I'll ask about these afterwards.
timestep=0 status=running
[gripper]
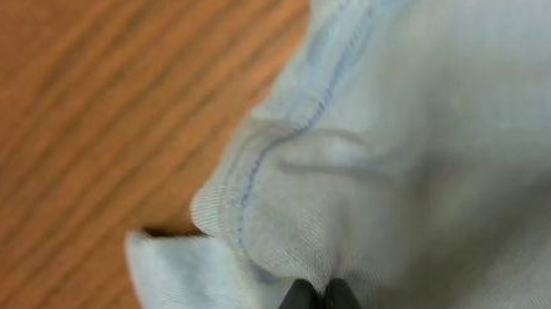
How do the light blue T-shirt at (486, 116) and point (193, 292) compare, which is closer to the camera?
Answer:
That's the light blue T-shirt at (486, 116).
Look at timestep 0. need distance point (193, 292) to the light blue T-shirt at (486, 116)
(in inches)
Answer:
The distance is about 4.5 inches.
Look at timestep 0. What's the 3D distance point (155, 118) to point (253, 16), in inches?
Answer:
I get 2.0 inches.
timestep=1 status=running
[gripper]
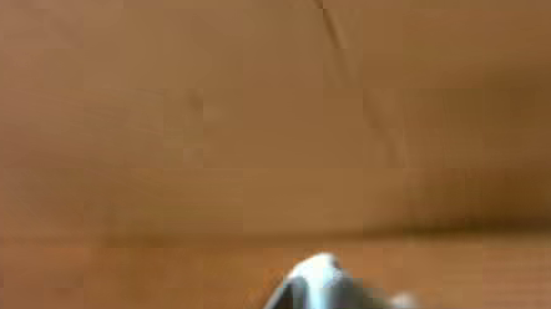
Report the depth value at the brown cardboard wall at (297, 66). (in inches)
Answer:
It's about 8.5 inches away.
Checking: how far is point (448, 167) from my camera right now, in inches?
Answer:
I'd estimate 10.5 inches.
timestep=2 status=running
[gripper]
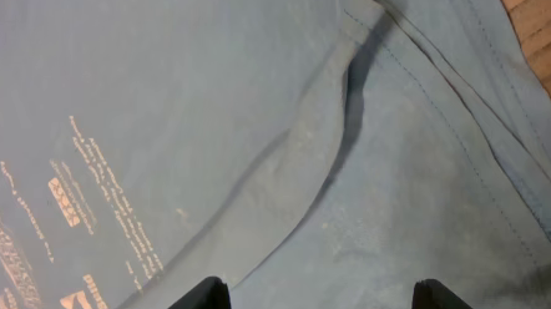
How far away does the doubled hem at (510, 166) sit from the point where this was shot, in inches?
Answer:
Maybe 5.6 inches.
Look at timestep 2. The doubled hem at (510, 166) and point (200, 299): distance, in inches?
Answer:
Close to 4.8 inches.
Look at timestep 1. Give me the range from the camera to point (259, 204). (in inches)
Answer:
I'd estimate 14.4 inches.
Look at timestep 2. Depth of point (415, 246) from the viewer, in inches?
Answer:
It's roughly 6.8 inches from the lens.
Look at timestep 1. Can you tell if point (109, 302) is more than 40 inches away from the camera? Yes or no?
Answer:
No.
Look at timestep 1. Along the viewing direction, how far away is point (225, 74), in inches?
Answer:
About 9.2 inches.
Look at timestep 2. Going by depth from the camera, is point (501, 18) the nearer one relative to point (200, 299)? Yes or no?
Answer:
No.
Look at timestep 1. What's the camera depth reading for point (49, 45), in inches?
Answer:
The depth is 9.5 inches.
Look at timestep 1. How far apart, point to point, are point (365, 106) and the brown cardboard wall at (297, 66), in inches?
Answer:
They're about 1.9 inches apart.
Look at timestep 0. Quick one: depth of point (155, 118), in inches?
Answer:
Point (155, 118) sits about 6.0 inches away.
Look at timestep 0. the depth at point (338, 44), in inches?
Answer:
It's 5.1 inches away.
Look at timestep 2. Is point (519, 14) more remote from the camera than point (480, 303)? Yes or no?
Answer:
No.
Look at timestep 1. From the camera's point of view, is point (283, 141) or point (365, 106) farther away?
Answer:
The farther one is point (283, 141).
